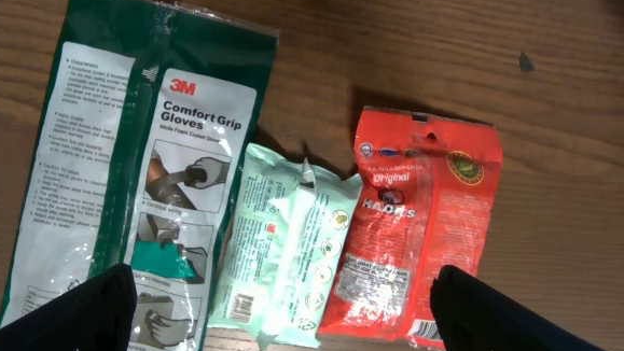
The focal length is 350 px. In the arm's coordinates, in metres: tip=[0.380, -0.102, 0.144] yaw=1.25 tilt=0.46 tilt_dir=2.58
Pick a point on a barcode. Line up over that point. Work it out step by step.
Barcode: pixel (241, 306)
Spot straight below the gripper: (255, 211)
Error right in the picture ≈ -0.008 m
Error up in the picture ≈ -0.063 m
Picture right, in the arm's axes = (cos(yaw), sin(yaw)) = (cos(1.25), sin(1.25)) = (0.315, 0.949)
Picture up, in the arm's axes = (-sin(yaw), cos(yaw)) = (-0.949, 0.315)
Move = error right * picture right + error up * picture up = -0.008 * (0.315, 0.949) + (-0.063) * (-0.949, 0.315) = (0.057, -0.027) m
New position = tip + move = (0.380, -0.102) + (0.057, -0.027) = (0.437, -0.129) m
Distance to move = sqrt(0.057^2 + (-0.027)^2) = 0.063 m
Lined up to begin with (within 0.02 m)? 0.063 >= 0.02, so no
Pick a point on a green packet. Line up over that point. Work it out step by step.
Green packet: pixel (296, 201)
Spot straight below the gripper: (255, 211)
Error right in the picture ≈ 0.026 m
Error up in the picture ≈ 0.007 m
Picture right, in the arm's axes = (cos(yaw), sin(yaw)) = (cos(1.25), sin(1.25)) = (0.315, 0.949)
Picture up, in the arm's axes = (-sin(yaw), cos(yaw)) = (-0.949, 0.315)
Move = error right * picture right + error up * picture up = 0.026 * (0.315, 0.949) + 0.007 * (-0.949, 0.315) = (0.002, 0.027) m
New position = tip + move = (0.380, -0.102) + (0.002, 0.027) = (0.382, -0.075) m
Distance to move = sqrt(0.002^2 + 0.027^2) = 0.027 m
Lined up to begin with (within 0.02 m)? 0.027 >= 0.02, so no
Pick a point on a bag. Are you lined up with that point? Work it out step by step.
Bag: pixel (163, 65)
Spot straight below the gripper: (255, 211)
Error right in the picture ≈ -0.060 m
Error up in the picture ≈ 0.094 m
Picture right, in the arm's axes = (cos(yaw), sin(yaw)) = (cos(1.25), sin(1.25)) = (0.315, 0.949)
Picture up, in the arm's axes = (-sin(yaw), cos(yaw)) = (-0.949, 0.315)
Move = error right * picture right + error up * picture up = -0.060 * (0.315, 0.949) + 0.094 * (-0.949, 0.315) = (-0.108, -0.027) m
New position = tip + move = (0.380, -0.102) + (-0.108, -0.027) = (0.272, -0.129) m
Distance to move = sqrt((-0.108)^2 + (-0.027)^2) = 0.111 m
Lined up (within 0.02 m)? 0.111 >= 0.02, so no
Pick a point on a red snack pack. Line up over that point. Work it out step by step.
Red snack pack: pixel (428, 156)
Spot straight below the gripper: (255, 211)
Error right in the picture ≈ 0.114 m
Error up in the picture ≈ 0.037 m
Picture right, in the arm's axes = (cos(yaw), sin(yaw)) = (cos(1.25), sin(1.25)) = (0.315, 0.949)
Picture up, in the arm's axes = (-sin(yaw), cos(yaw)) = (-0.949, 0.315)
Move = error right * picture right + error up * picture up = 0.114 * (0.315, 0.949) + 0.037 * (-0.949, 0.315) = (0.001, 0.120) m
New position = tip + move = (0.380, -0.102) + (0.001, 0.120) = (0.381, 0.018) m
Distance to move = sqrt(0.001^2 + 0.120^2) = 0.120 m
Lined up to begin with (within 0.02 m)? 0.120 >= 0.02, so no
